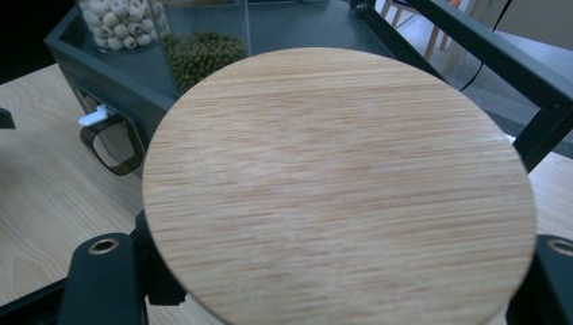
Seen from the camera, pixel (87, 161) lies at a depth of 382 millimeters.
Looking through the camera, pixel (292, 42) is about 353 millimeters away.
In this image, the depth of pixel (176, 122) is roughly 77 millimeters.
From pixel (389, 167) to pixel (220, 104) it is 47 millimeters.
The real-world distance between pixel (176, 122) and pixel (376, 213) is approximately 54 millimeters.
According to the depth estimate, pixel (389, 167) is 70 millimeters from the camera.
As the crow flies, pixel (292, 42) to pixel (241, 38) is 168 millimeters.
